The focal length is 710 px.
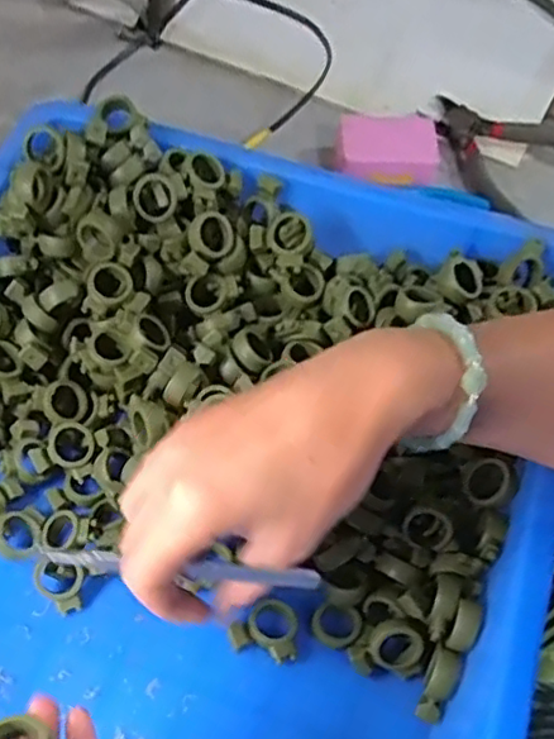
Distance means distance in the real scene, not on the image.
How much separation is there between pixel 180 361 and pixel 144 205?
0.398 feet

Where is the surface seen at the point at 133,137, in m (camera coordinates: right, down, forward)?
(-0.093, -0.134, 0.494)

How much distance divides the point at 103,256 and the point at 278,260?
0.353ft

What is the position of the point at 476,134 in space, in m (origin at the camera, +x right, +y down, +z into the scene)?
(0.157, -0.174, 0.676)

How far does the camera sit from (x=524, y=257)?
48.4 centimetres

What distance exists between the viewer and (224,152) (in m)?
0.504

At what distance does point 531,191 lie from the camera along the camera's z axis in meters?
0.645

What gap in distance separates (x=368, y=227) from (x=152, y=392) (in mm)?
182

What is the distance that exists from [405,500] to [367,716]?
0.117 meters

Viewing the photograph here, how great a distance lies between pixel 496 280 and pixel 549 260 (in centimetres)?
3.3

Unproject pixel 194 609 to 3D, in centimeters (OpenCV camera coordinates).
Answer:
(-3.8, 10.9, 30.4)

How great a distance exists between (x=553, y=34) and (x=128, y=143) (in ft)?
1.515

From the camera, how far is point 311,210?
0.509m

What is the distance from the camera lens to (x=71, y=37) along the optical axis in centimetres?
75.0

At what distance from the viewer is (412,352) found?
0.944 feet

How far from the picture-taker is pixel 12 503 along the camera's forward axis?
392 millimetres

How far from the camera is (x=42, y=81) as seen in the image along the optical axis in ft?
2.276

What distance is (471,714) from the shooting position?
1.038 ft
